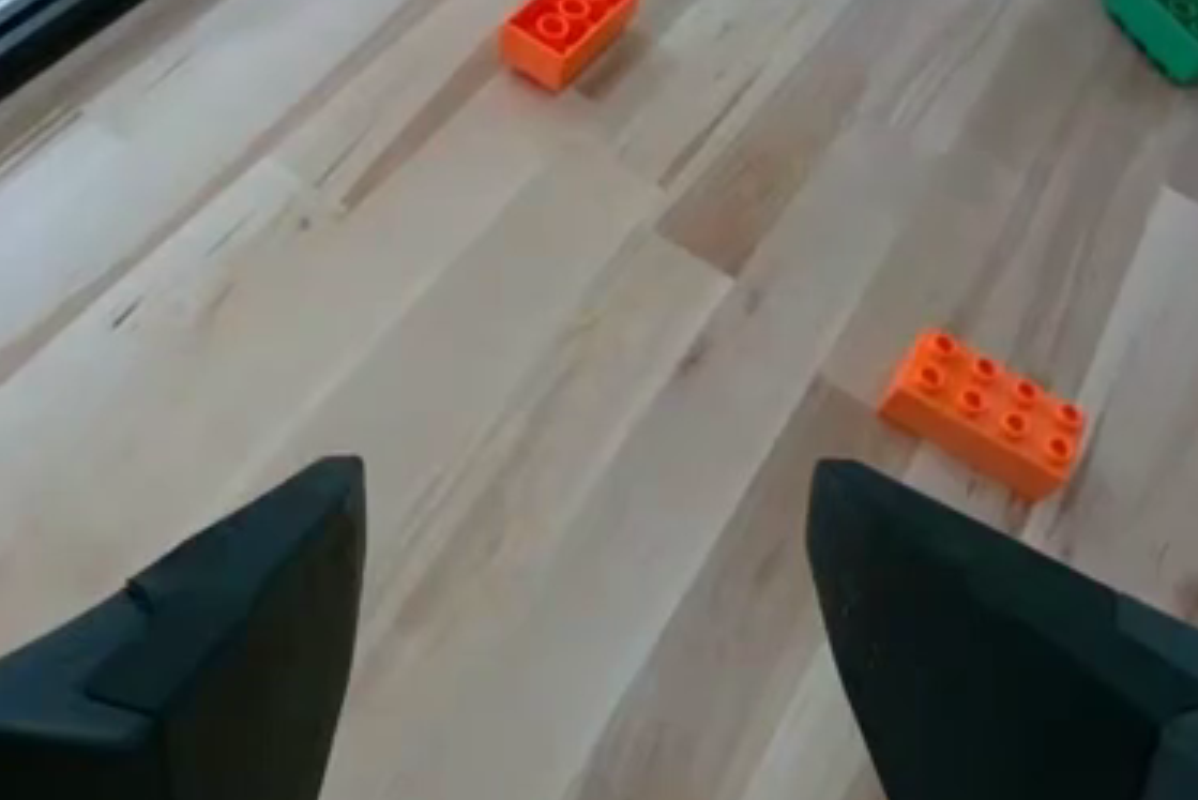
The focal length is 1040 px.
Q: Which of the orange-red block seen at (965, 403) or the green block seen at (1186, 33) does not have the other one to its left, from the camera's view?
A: the orange-red block
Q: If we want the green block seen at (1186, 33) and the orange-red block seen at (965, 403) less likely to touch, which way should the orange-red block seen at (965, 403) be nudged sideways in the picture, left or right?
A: left
